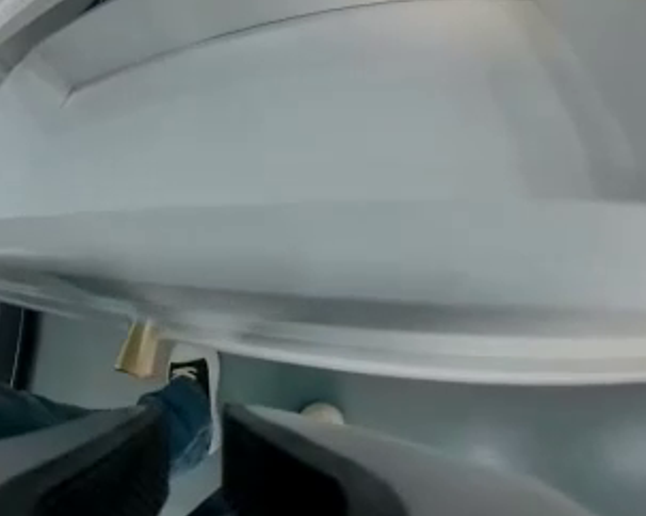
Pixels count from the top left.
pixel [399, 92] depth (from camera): 21 centimeters
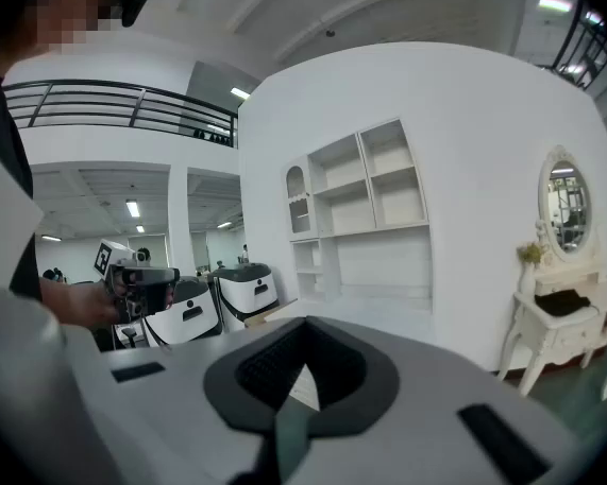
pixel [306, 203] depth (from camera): 115 centimeters
